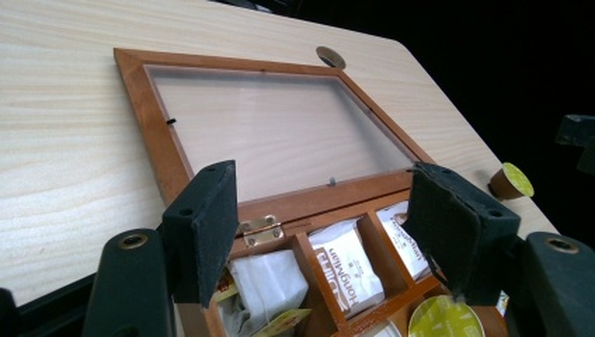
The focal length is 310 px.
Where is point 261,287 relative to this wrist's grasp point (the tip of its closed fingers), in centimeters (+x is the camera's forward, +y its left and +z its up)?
(4.5, 2.8, -5.4)

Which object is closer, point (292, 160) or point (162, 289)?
point (162, 289)

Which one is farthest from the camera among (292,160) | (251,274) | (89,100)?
(292,160)

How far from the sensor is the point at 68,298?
0.190 feet

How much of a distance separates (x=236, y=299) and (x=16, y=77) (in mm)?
217

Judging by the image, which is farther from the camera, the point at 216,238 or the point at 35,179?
the point at 35,179

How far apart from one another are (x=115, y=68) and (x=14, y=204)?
0.135 metres

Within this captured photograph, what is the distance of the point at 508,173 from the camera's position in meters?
0.412

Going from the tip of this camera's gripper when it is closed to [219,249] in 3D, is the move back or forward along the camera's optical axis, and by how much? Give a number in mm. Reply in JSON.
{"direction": "back", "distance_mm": 35}

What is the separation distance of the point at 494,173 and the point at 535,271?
1.599ft

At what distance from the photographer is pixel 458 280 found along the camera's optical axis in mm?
74

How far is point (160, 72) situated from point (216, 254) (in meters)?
0.228

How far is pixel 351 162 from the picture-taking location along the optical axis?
0.325 meters

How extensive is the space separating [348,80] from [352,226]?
22.3cm

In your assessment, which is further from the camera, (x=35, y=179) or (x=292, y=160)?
(x=292, y=160)

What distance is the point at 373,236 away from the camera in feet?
0.701

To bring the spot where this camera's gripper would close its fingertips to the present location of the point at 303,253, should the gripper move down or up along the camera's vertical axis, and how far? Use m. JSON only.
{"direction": "down", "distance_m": 0.042}

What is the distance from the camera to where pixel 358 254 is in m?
0.211

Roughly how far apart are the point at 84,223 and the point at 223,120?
0.451ft

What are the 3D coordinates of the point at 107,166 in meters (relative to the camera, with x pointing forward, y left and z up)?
(0.205, 0.129, 0.002)

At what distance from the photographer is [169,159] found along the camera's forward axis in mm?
187

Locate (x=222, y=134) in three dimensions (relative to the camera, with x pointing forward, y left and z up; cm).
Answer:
(26.7, 6.6, 3.0)

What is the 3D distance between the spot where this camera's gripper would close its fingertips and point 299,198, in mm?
91

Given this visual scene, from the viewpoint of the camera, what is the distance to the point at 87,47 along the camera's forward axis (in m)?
0.255

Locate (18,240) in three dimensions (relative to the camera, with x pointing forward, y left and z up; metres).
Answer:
(0.161, 0.149, -0.038)

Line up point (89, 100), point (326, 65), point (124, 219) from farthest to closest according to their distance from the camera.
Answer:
point (326, 65), point (89, 100), point (124, 219)

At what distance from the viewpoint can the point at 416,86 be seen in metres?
0.522
